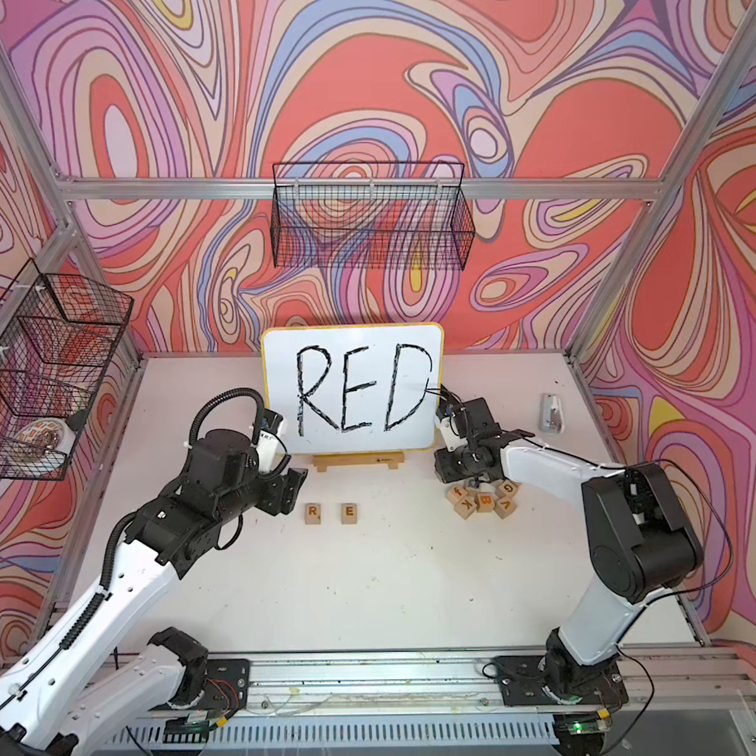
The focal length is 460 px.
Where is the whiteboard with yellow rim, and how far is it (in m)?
(336, 388), 0.914 m
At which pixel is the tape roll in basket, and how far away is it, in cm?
(53, 432), 73.9 cm
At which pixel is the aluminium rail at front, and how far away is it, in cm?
(652, 681), 66.6 cm
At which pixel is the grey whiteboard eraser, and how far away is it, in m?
(552, 407), 1.084 m
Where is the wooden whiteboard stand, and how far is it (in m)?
(321, 462), 0.967 m
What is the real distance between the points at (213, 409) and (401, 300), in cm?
73.2
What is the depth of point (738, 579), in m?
0.769
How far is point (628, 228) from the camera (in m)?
0.996
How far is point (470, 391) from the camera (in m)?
1.127
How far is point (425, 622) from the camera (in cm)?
81.6
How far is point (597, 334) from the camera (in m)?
1.173
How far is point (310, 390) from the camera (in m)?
0.915
